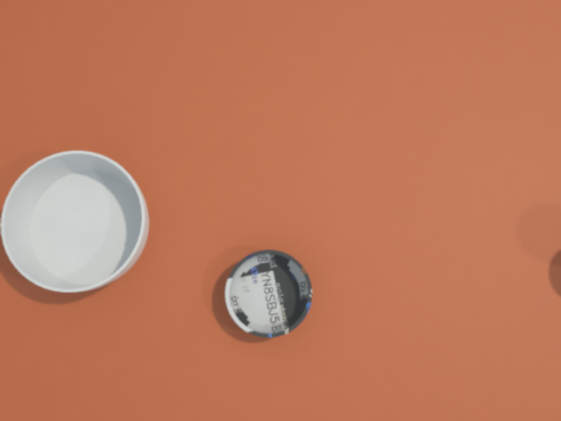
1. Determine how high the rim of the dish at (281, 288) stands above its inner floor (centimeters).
1.3
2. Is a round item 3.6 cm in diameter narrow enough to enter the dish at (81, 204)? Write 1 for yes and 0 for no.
1
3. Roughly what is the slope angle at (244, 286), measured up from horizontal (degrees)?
0
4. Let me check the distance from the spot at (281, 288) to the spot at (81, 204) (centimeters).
13.3
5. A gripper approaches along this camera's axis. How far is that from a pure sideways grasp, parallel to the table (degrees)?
80
